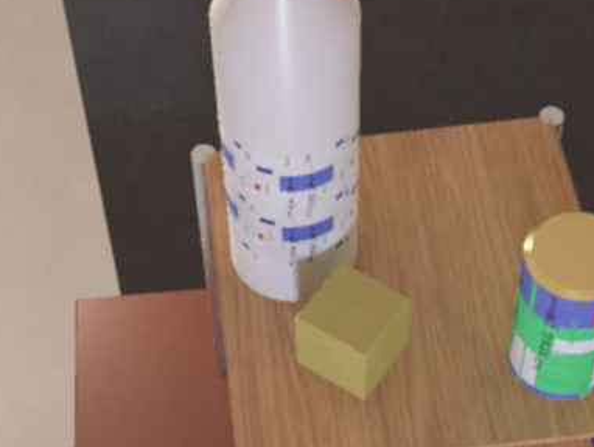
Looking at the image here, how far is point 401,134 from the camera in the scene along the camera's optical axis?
112.5 cm

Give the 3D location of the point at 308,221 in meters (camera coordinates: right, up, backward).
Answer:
(0.007, 0.001, -0.969)

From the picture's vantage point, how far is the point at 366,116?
5.749 feet

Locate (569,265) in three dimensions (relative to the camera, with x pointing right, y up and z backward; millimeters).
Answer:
(162, -25, -902)

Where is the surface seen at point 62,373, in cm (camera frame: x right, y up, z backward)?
(-33.4, -21.3, -217.2)

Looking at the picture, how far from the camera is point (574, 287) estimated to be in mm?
892

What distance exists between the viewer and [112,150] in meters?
1.763

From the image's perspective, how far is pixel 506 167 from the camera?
1.104m

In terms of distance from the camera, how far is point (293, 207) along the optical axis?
955mm

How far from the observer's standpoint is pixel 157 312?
1.391 m

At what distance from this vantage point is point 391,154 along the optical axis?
111.4 centimetres

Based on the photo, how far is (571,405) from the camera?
3.230 feet
